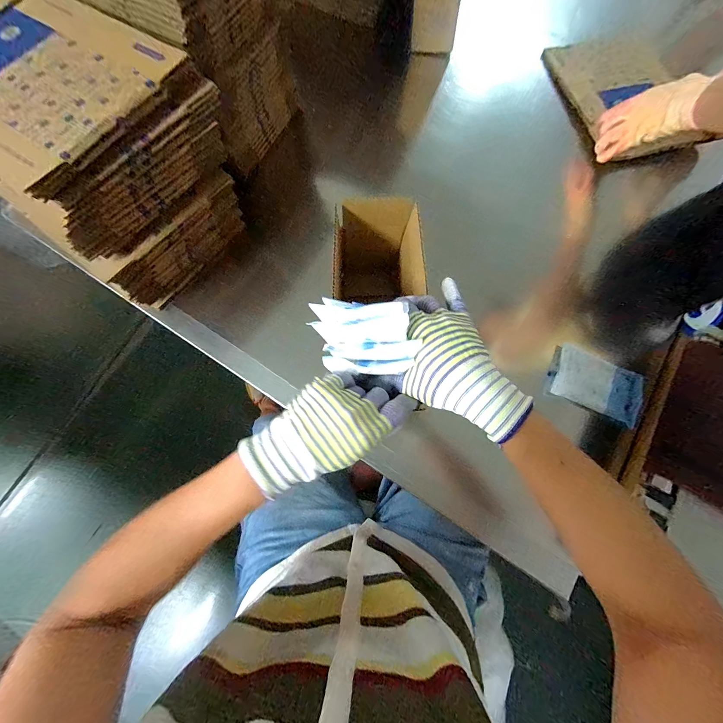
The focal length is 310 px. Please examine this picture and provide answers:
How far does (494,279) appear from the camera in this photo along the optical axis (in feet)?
3.478

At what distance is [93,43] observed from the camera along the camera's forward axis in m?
0.336

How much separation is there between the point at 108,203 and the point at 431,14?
736mm

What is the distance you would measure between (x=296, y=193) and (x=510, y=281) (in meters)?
0.705

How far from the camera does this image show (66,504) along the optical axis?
49.82 inches

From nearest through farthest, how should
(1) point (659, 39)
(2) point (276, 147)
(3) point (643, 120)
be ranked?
(3) point (643, 120) < (2) point (276, 147) < (1) point (659, 39)

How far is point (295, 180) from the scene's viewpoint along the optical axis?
2.326 ft

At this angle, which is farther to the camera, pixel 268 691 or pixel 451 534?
pixel 451 534

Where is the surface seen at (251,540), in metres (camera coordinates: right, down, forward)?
(-0.185, 0.303, 0.527)

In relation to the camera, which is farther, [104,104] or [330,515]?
[330,515]

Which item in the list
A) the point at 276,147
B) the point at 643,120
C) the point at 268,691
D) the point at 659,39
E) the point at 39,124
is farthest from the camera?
the point at 659,39

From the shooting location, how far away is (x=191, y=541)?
0.264m

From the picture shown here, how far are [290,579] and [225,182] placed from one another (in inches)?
21.67

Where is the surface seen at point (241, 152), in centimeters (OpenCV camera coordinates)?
(-21.6, -37.6, 56.3)

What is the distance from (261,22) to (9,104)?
353 millimetres

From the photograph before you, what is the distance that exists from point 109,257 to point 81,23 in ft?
0.834

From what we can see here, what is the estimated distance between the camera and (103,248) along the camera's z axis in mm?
365

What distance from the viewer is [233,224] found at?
0.526m

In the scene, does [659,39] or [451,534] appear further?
[659,39]

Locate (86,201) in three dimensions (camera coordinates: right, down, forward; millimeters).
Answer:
(-282, -163, 320)

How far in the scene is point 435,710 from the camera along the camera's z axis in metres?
0.225

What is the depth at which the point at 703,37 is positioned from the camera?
1242 millimetres

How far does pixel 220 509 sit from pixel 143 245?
341mm
